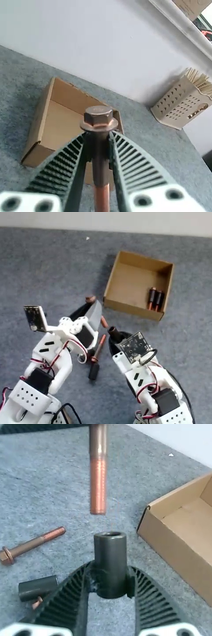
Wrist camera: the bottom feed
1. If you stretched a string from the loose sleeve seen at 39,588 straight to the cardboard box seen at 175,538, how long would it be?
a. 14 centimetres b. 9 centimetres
a. 14 centimetres
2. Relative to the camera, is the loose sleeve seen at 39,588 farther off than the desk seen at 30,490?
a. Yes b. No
b. No
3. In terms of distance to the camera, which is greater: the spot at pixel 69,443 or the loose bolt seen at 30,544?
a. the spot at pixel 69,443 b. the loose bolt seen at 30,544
a. the spot at pixel 69,443
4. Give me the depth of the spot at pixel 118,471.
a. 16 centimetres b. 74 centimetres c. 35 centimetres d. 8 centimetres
c. 35 centimetres
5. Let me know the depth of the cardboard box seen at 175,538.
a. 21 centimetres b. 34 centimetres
a. 21 centimetres
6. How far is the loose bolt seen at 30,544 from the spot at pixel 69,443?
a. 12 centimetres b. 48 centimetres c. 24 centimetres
c. 24 centimetres
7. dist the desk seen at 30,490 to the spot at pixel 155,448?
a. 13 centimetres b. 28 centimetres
b. 28 centimetres
